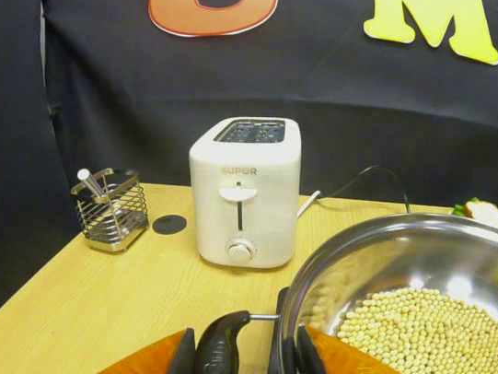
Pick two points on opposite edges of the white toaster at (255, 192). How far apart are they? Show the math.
Actual size ≈ 10.7 cm
Edge pixels: (192, 192), (298, 192)
Size in pixels = 298 − 192 = 106 px
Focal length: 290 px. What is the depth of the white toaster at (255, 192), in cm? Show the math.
Distance = focal length × actual size / size in pixels = 290 × 10.7 / 106 = 29.3 cm
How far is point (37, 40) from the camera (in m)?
0.433
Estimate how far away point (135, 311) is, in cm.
26.3
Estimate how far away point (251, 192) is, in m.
0.277
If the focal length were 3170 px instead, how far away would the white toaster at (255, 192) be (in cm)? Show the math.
Distance = focal length × actual size / size in pixels = 3170 × 10.7 / 106 = 320.0 cm
